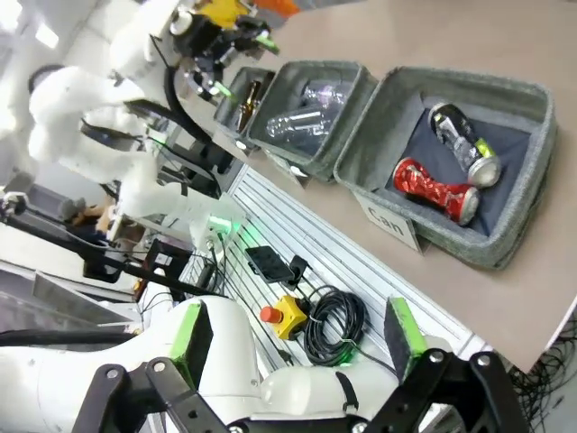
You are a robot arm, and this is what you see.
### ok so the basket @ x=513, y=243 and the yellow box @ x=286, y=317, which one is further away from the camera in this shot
the yellow box

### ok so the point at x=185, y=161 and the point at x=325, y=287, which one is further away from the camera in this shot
the point at x=185, y=161

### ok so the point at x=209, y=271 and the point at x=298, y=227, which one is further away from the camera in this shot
the point at x=209, y=271

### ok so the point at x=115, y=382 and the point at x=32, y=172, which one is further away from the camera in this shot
the point at x=32, y=172

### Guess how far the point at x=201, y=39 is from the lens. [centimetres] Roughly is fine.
around 45 centimetres

